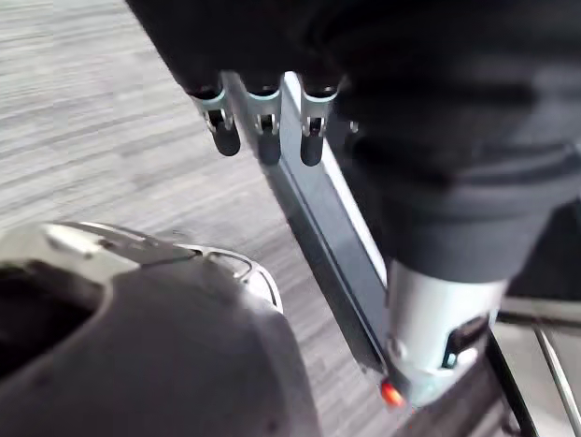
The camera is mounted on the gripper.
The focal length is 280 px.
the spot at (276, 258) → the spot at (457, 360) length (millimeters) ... 530
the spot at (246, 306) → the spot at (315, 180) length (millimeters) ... 383
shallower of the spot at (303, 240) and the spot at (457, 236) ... spot at (457, 236)
